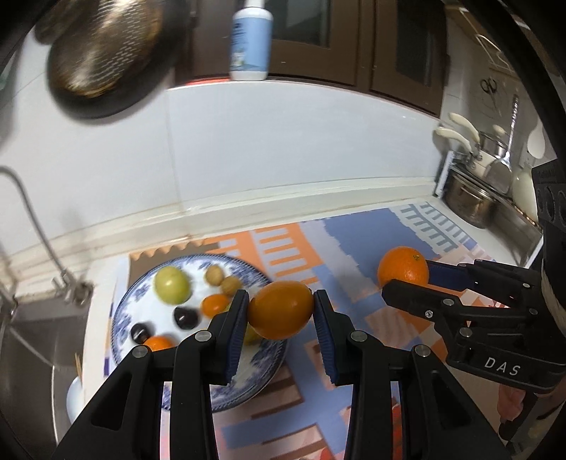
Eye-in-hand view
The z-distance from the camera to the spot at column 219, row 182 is 0.337 metres.
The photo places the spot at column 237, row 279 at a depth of 0.261 metres.
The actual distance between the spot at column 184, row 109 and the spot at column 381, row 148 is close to 0.397 metres.
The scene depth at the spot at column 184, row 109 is 0.242 metres.
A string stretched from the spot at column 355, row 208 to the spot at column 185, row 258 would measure 0.346 metres.
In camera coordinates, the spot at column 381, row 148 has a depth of 0.414 metres.
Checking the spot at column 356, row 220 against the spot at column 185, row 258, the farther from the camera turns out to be the spot at column 356, row 220.
